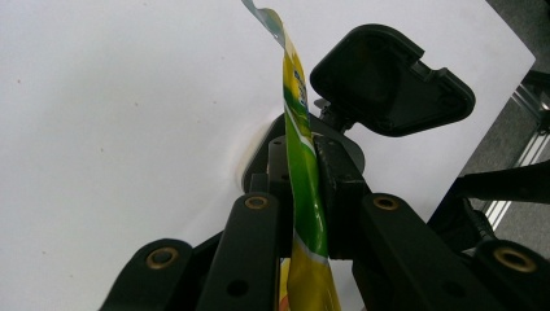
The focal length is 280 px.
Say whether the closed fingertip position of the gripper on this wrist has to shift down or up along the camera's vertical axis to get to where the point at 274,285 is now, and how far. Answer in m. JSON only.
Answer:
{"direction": "down", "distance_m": 0.022}

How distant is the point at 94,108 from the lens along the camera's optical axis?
239 millimetres

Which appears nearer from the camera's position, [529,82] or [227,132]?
[227,132]

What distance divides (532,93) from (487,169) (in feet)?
1.29

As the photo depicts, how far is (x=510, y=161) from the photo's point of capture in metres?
1.22

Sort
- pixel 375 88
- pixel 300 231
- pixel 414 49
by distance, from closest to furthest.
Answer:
pixel 300 231 < pixel 414 49 < pixel 375 88

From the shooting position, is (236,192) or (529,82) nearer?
(236,192)

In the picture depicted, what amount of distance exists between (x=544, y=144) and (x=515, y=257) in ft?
5.30

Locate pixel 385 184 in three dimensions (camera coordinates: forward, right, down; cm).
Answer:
(30.1, 11.9, 3.1)

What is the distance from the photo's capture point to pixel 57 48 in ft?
0.76

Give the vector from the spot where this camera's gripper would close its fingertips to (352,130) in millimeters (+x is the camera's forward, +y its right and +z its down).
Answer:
(180, 70, -28)

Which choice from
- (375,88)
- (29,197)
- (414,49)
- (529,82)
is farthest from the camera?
(529,82)

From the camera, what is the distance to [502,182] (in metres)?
0.44

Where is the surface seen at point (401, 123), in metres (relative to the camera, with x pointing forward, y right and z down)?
(0.173, 0.078, -0.020)

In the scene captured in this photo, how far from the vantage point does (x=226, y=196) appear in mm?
264

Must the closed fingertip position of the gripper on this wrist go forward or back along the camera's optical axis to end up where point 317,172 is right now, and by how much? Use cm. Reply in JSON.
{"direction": "back", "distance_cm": 2.0}

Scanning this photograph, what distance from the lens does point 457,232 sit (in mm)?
355

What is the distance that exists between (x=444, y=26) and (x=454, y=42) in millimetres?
21

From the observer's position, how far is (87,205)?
0.24 m

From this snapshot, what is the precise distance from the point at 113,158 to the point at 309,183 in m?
0.22

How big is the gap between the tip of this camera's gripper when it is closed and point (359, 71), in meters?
0.07

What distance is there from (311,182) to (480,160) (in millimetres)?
1395

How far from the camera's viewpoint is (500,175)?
44.5 cm

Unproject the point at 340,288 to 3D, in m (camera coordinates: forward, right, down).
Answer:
(0.289, 0.068, 0.137)

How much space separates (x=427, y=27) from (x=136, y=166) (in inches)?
13.08

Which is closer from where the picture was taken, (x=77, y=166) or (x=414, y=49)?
(x=414, y=49)

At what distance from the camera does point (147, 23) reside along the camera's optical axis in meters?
0.25
